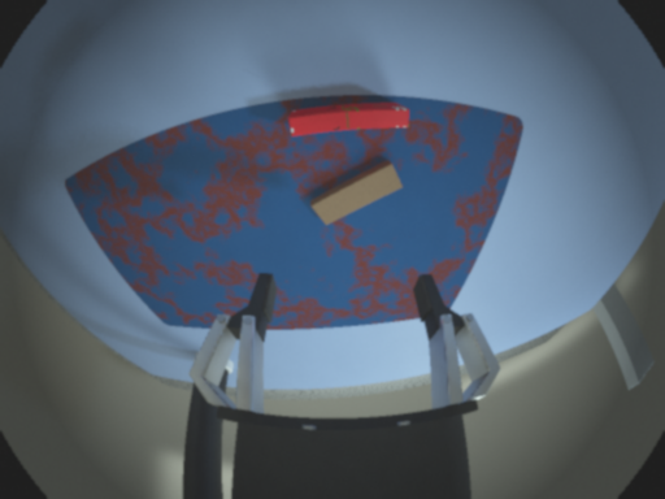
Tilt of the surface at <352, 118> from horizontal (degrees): 1
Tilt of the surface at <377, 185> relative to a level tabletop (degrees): 0
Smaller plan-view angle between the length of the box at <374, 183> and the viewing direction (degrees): 62
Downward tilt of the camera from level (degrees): 47
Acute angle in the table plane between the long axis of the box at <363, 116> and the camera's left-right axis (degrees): 5
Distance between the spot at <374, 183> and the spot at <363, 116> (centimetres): 6
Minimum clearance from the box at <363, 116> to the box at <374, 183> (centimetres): 3
